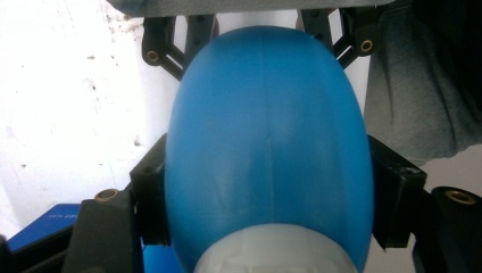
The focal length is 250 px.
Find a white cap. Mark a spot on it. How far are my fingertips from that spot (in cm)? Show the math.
Where the fingertips would meet: pixel (262, 153), depth ≈ 11.4 cm
White cap: pixel (273, 247), depth ≈ 5.4 cm
Ahead = object depth - fingertip depth = 5.4 - 11.4 = -6.0 cm
Right of the fingertips ≈ -0.2 cm
Down from the fingertips ≈ 1.7 cm
Straight-line distance = √(ahead² + right² + down²) = √((-6.0)² + (-0.2)² + 1.7²) = 6.2 cm
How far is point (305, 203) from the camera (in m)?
0.06
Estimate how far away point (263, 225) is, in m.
0.06
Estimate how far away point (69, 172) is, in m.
0.31
